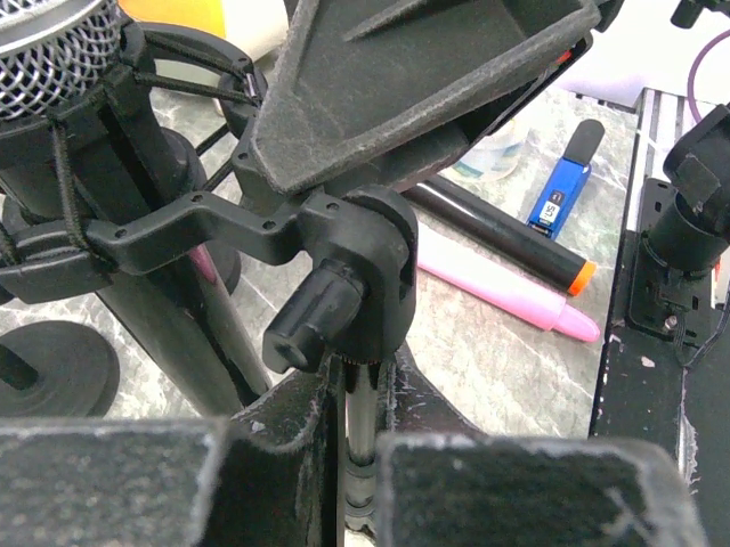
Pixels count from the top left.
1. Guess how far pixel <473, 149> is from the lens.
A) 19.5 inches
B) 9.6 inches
A
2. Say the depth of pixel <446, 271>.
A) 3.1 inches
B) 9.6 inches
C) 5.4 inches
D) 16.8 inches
D
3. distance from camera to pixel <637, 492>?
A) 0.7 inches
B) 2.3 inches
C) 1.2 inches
C
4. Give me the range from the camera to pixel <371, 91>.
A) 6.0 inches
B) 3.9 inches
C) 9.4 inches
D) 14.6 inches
B
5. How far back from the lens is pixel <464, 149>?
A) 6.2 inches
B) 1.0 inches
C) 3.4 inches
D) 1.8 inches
A
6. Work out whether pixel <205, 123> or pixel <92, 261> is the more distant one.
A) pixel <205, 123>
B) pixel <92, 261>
A
